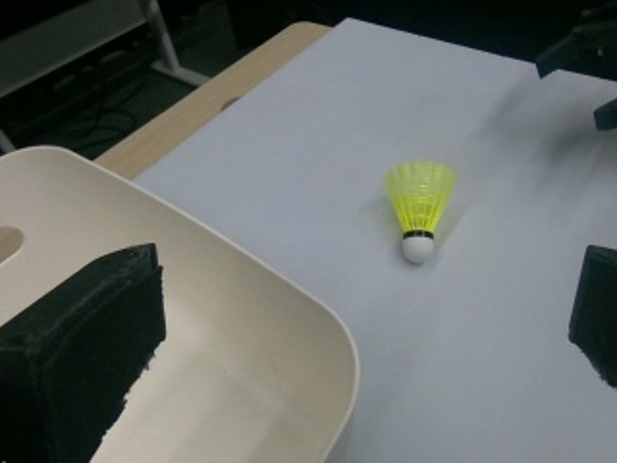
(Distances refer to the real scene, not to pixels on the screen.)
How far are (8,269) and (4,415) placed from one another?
285 mm

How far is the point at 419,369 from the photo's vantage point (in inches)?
12.04

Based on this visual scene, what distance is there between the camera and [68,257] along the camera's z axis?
0.316 m

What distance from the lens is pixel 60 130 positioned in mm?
1875

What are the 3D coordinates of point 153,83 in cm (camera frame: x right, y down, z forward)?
(-74.5, -71.1, 205.2)

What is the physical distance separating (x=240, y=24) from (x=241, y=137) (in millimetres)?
1389

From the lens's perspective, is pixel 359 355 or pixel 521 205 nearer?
pixel 359 355

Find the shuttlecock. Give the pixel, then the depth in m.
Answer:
[421,203], 0.354 m

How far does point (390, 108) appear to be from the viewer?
0.513 m

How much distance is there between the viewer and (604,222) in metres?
0.369

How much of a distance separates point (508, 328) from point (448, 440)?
0.099m

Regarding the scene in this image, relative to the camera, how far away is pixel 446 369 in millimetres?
303

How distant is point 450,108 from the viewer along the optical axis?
0.499 metres

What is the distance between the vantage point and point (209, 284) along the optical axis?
0.261 metres

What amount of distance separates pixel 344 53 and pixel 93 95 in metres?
1.820

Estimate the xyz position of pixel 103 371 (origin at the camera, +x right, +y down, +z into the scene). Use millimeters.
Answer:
(-33, 23, 69)

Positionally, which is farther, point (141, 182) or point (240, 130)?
point (240, 130)

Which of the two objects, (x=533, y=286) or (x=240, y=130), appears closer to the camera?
(x=533, y=286)
